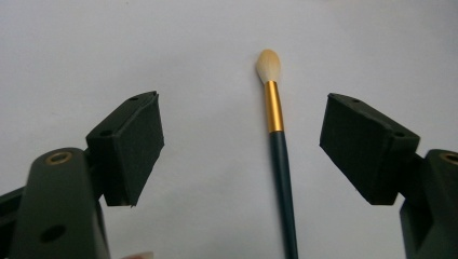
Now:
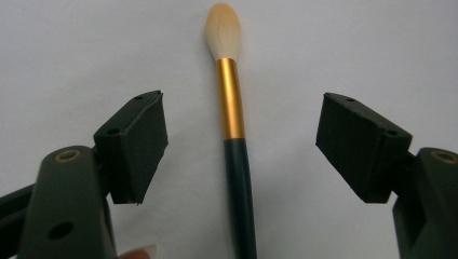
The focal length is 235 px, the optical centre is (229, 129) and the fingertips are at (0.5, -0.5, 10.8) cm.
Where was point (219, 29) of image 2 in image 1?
[268, 62]
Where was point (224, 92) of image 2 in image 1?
[270, 102]
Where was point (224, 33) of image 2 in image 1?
[271, 65]
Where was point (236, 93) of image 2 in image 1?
[277, 103]
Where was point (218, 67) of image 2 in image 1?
[266, 87]
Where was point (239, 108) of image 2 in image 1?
[280, 111]
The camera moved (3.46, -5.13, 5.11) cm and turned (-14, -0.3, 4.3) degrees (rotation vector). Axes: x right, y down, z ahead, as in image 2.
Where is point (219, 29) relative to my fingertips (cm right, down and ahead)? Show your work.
In image 1: (268, 62)
Lens distortion: small
Corrected for the turn = (268, 62) rotated by (14, 0.3, -4.3) degrees = (266, -10)
Shift in x = 266 - 219 = 47 px
Pixels from centre = 266 - 229 = 37 px
Depth = (focal length * move right - pixels from centre * move ahead) / shift = (235 * 3.46 - 37 * 5.11) / 47 = (813.1 - 189.07) / 47 = 624.03 / 47 = 13.3 cm
Right of the camera = (x - centre x) * depth / focal length = (219 - 229) * 13.3 / 235 = -0.6 cm
Down from the camera = (y - centre y) * depth / focal length = (29 - 129) * 13.3 / 235 = -5.7 cm
From the fingertips = (right, down, depth) - fingertips = (-0.6, -5.7, 13.3) - (0.5, -0.5, 10.8) = (-1.1, -5.2, 2.5) cm
Is that point where the fingertips would close? no
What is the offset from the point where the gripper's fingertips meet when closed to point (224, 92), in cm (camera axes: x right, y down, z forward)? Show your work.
In image 1: (270, 102)
Lens distortion: small
Corrected for the turn = (270, 102) rotated by (14, 0.3, -4.3) degrees = (269, 38)
Shift in y = 38 - 92 = -54 px
Pixels from centre = 38 - 129 = -91 px
Depth = (focal length * move down - pixels from centre * move ahead) / shift = (235 * (-5.13) - (-91) * 5.11) / (-54) = (-1205.55 - (-465.01)) / (-54) = -740.54 / (-54) = 13.7 cm
Right of the camera = (x - centre x) * depth / focal length = (224 - 229) * 13.7 / 235 = -0.3 cm
Down from the camera = (y - centre y) * depth / focal length = (92 - 129) * 13.7 / 235 = -2.2 cm
From the fingertips = (right, down, depth) - fingertips = (-0.3, -2.2, 13.7) - (0.5, -0.5, 10.8) = (-0.8, -1.7, 2.9) cm
Is that point where the fingertips would close? no
